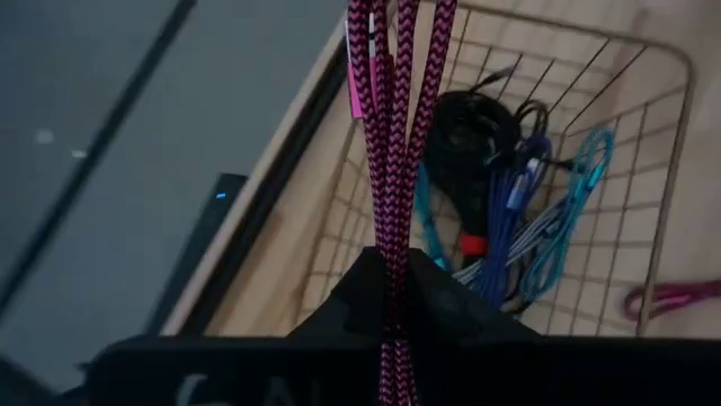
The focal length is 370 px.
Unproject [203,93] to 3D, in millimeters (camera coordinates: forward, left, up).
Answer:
(1365, 600, 427)

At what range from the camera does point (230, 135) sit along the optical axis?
1.323 metres

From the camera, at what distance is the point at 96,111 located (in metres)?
1.398

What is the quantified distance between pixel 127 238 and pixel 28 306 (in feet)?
1.415

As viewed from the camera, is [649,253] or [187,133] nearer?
[649,253]

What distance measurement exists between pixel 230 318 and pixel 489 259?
263 millimetres

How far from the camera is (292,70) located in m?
1.344

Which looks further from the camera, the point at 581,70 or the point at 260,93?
the point at 260,93

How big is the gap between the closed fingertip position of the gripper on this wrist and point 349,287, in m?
0.034

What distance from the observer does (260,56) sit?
1.367 m

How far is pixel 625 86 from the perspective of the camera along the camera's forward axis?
0.370 m

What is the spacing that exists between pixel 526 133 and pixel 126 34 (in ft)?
5.453

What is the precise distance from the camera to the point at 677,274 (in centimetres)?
33.8

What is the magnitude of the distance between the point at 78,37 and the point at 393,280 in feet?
6.324

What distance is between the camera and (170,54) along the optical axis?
1408 mm

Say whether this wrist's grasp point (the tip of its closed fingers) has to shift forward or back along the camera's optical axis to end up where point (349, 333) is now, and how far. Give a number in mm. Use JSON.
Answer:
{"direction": "back", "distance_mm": 49}

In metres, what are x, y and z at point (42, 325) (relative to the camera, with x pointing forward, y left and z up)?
(1.280, 1.137, -0.421)

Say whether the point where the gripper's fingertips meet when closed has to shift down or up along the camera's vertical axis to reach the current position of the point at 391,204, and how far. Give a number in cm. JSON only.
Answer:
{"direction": "up", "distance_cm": 2.0}

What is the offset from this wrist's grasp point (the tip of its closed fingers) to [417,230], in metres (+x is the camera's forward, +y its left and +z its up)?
(0.261, -0.045, -0.005)

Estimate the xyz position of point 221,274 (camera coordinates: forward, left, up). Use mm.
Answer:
(377, 146, -70)

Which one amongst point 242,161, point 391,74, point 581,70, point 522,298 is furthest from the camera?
point 242,161

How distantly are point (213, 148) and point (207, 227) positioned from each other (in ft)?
2.172

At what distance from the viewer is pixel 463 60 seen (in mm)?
394

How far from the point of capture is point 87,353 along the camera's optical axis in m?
1.247

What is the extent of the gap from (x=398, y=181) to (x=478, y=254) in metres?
0.244

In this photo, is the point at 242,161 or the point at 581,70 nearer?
the point at 581,70

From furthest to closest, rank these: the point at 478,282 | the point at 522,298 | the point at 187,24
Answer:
the point at 187,24 → the point at 522,298 → the point at 478,282
